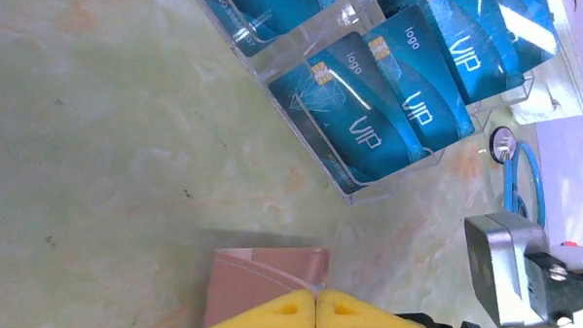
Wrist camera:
(1) How much more forward travel do the fingers need to be level with the card holder at 258,278, in cm?
Solution: 4.6
(2) What's the left-right separation from the fingertips to the card holder at 258,278, in cm?
Solution: 2.4 left
